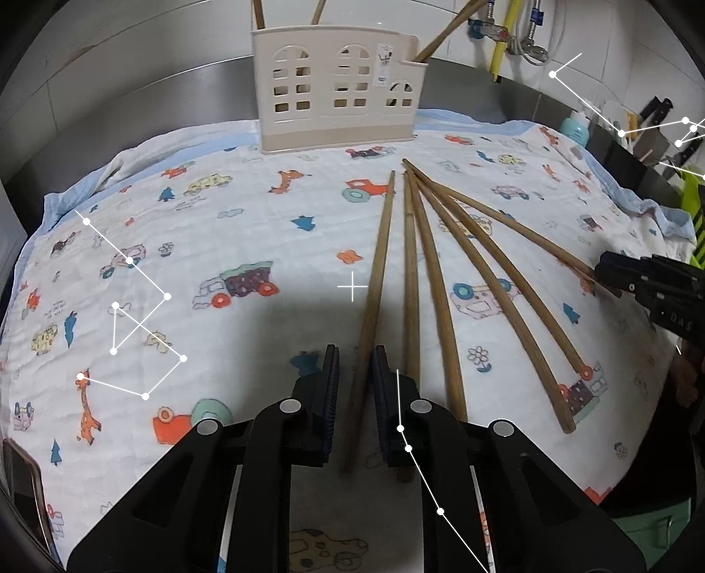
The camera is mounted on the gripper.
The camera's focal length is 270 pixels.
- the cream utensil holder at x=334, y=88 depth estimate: 22.4 centimetres
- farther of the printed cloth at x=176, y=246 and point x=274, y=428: the printed cloth at x=176, y=246
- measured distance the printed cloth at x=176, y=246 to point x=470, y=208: 24.2 centimetres
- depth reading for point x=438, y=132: 34.5 centimetres
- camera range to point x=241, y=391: 11.3 centimetres
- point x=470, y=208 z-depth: 21.7 centimetres
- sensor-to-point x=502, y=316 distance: 14.9 centimetres
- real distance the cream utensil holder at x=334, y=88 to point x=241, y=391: 27.6 centimetres
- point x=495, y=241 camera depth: 19.2 centimetres
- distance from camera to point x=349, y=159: 25.7 centimetres
